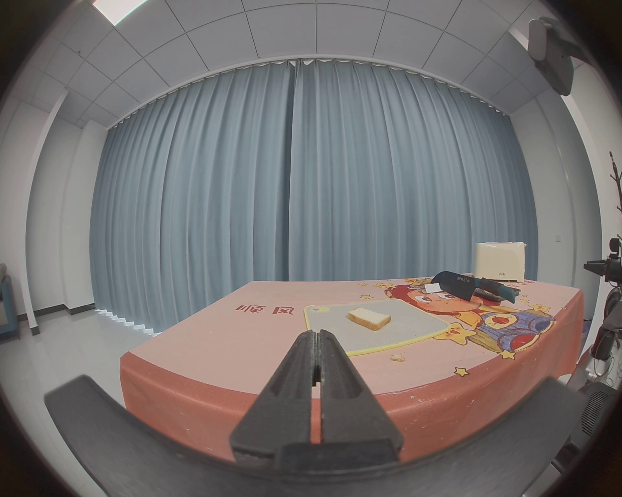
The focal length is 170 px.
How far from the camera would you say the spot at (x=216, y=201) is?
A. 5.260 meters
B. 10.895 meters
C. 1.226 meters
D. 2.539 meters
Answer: C. 1.226 meters
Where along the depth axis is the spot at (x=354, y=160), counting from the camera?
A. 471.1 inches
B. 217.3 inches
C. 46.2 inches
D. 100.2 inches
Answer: C. 46.2 inches
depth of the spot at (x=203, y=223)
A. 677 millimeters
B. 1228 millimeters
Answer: B. 1228 millimeters
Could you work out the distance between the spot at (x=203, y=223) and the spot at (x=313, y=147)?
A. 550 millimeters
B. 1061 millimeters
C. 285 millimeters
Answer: B. 1061 millimeters
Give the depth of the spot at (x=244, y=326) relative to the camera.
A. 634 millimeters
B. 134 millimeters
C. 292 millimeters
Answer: C. 292 millimeters
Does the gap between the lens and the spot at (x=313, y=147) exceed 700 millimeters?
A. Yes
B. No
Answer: A. Yes
